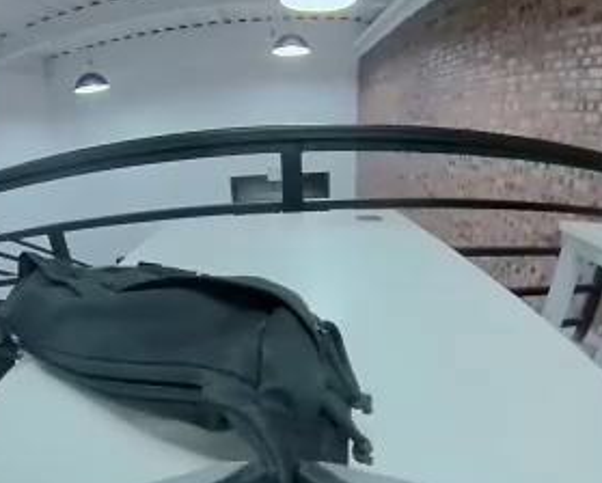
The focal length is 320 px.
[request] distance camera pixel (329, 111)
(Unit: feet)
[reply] 19.6
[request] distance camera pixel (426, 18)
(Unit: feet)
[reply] 10.2
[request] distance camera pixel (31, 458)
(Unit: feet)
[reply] 0.5
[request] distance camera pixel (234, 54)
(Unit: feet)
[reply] 17.4
